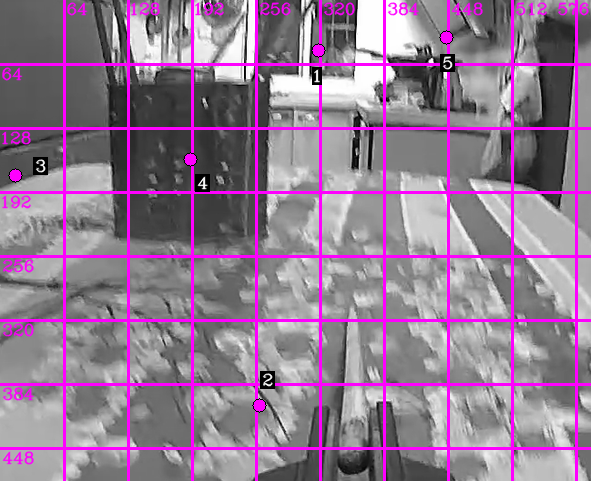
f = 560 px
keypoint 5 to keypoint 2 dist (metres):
2.89
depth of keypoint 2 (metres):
0.24
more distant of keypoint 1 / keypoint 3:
keypoint 1
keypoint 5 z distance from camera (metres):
2.76
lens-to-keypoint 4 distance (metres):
0.46
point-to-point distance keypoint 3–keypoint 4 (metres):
0.81
